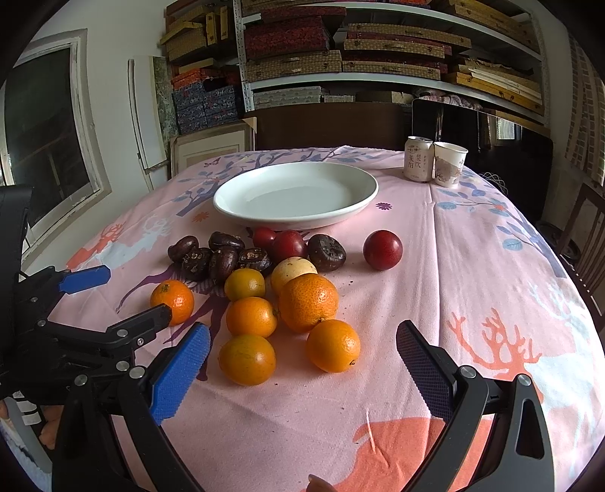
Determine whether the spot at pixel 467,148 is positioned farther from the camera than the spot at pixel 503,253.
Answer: yep
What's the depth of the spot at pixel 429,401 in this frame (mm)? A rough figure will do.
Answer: about 68mm
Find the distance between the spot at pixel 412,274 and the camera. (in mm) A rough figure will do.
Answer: about 221mm
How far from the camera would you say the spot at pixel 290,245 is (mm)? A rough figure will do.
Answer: about 231mm
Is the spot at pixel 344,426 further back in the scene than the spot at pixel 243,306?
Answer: nope
